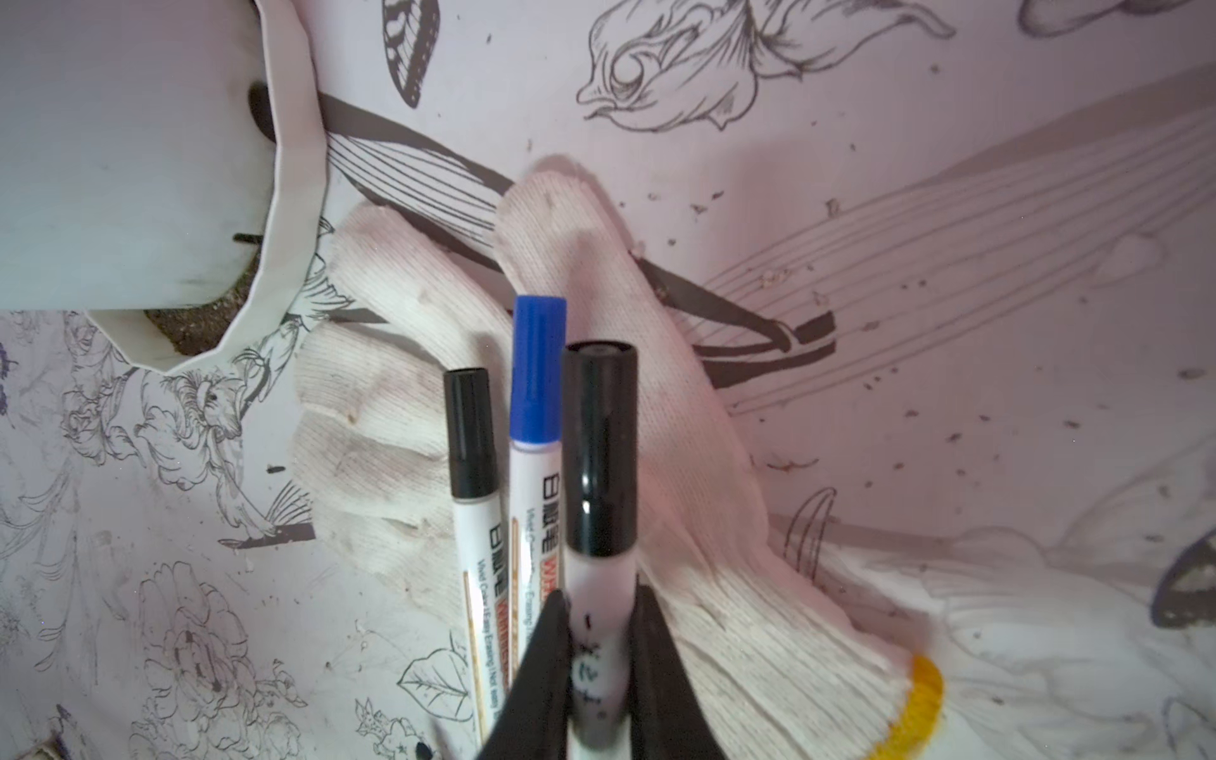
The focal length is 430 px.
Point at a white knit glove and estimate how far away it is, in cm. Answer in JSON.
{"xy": [691, 461], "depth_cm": 11.1}
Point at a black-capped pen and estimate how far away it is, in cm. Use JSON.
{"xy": [600, 454], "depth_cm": 7.2}
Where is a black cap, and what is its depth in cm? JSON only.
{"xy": [468, 434], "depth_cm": 12.2}
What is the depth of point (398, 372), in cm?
14.5
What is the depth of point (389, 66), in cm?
14.4
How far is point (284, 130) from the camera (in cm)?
14.0
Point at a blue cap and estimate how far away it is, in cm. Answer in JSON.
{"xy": [538, 367], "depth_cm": 10.5}
